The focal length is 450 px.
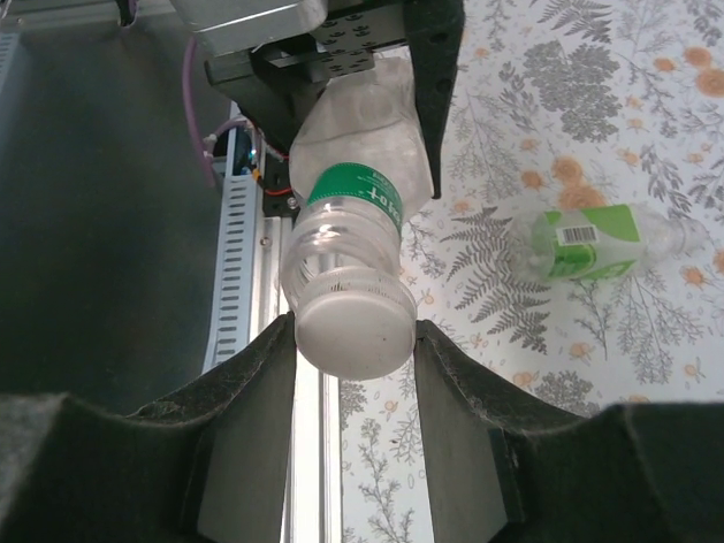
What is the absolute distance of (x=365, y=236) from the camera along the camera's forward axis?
0.515 ft

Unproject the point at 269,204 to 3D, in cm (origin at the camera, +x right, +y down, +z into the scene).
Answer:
(-10.1, -7.4, 49.5)

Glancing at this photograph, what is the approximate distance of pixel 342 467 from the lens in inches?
15.43

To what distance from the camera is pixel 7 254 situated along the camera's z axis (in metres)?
0.520

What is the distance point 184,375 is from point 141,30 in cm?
51.2

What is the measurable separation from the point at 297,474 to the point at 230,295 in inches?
16.65

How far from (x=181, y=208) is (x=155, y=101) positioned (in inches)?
6.93

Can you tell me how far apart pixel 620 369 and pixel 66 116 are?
71.4cm

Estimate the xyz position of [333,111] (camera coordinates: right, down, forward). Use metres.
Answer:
(-0.014, -0.076, 0.213)

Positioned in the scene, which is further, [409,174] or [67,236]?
[67,236]

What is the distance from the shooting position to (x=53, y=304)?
48.8 centimetres

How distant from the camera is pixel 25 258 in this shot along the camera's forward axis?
515 mm

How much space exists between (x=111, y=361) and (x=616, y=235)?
491 millimetres

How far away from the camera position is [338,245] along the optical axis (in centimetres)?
15.5

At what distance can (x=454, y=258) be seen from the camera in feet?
1.490

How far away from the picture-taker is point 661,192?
456 millimetres

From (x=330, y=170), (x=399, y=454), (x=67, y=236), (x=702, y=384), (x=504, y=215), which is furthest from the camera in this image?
(x=67, y=236)

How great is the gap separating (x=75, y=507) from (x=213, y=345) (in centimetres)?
44.0

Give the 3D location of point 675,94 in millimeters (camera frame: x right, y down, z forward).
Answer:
(349, -197, 498)

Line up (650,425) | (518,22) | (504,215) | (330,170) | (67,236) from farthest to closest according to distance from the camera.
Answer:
(518,22) > (67,236) > (504,215) > (330,170) > (650,425)

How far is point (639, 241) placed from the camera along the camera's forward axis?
14.95 inches

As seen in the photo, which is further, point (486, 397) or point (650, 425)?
point (486, 397)

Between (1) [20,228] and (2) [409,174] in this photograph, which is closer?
(2) [409,174]
